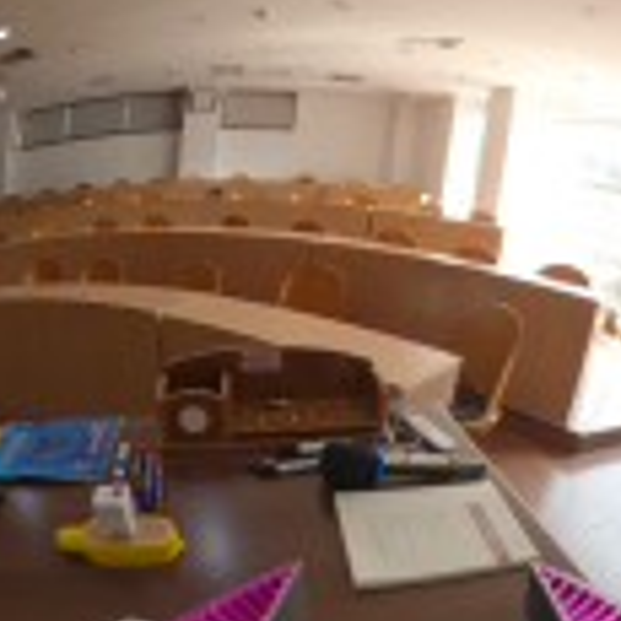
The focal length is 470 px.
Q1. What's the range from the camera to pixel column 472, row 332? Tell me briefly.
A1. From the viewpoint of this photo, pixel column 472, row 332 is 2.25 metres away.

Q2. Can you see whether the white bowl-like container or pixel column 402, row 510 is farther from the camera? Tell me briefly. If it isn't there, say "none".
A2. none

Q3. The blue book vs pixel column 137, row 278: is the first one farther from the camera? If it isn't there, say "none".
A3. no

